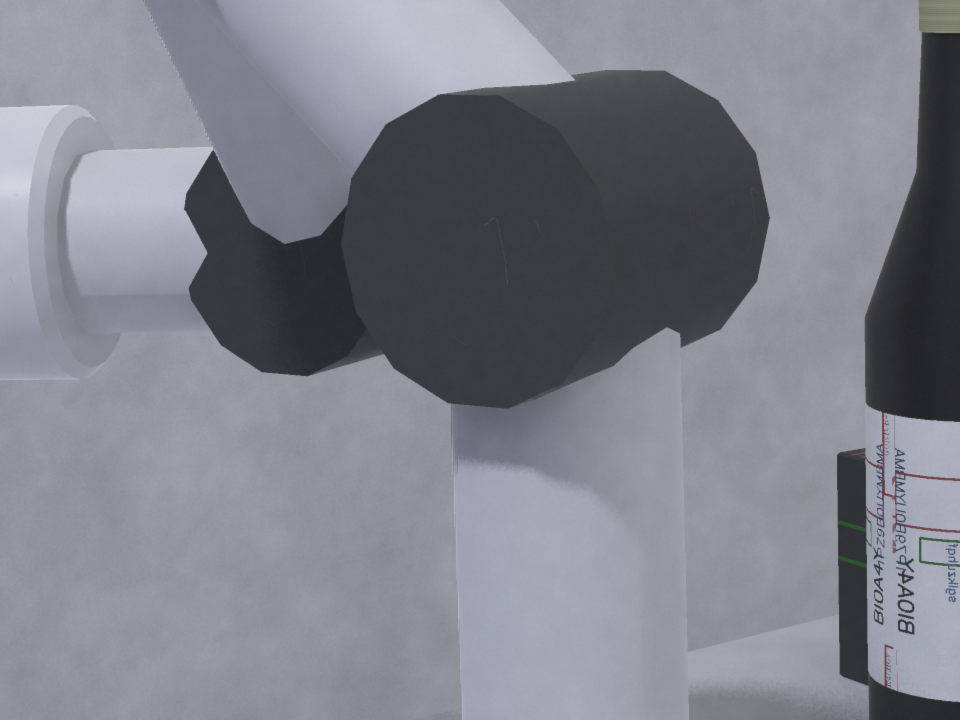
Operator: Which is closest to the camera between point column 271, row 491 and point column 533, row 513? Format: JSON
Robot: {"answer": "point column 533, row 513"}
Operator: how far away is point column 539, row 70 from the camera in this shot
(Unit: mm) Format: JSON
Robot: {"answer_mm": 518}
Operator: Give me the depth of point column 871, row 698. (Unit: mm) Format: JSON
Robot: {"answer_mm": 722}
